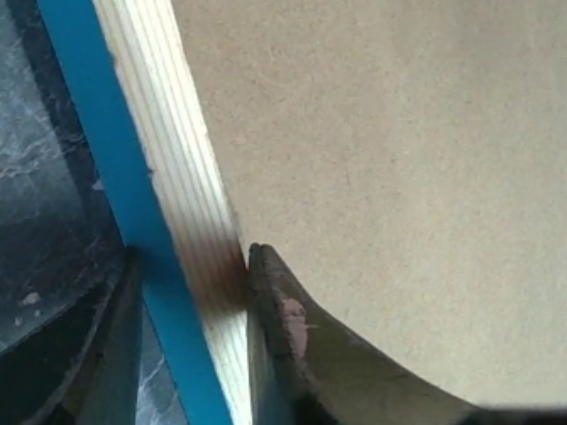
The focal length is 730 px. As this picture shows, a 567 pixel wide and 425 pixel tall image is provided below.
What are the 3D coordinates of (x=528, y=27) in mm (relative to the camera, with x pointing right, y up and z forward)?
(74, 56, 228)

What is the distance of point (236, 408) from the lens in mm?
159

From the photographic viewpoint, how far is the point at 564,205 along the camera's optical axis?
0.262m

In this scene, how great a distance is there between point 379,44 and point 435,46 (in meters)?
0.023

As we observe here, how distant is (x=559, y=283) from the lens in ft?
0.881

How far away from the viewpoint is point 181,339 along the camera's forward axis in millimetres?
152

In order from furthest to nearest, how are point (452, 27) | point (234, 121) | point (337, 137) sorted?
point (452, 27) > point (337, 137) > point (234, 121)

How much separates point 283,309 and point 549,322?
18.6 cm

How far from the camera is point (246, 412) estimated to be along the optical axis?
161mm

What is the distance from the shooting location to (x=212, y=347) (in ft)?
0.492

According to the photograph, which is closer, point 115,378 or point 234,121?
point 115,378

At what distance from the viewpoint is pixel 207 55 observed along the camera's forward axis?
0.475 feet

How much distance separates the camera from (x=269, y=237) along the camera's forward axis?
0.545 feet

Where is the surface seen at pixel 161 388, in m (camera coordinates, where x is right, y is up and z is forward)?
(-0.027, -0.039, 0.164)

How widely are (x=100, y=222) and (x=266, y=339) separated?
0.059 m

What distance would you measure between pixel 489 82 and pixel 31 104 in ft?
0.454

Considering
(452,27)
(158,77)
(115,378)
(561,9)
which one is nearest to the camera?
(115,378)

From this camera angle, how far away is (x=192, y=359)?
15.3 cm

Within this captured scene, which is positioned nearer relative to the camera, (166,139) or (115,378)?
(115,378)

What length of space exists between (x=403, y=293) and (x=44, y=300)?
103 millimetres

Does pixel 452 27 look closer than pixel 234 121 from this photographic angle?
No

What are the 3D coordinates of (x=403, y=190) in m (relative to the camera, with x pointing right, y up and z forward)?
(0.031, 0.006, 0.198)

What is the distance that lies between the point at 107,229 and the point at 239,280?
29 mm
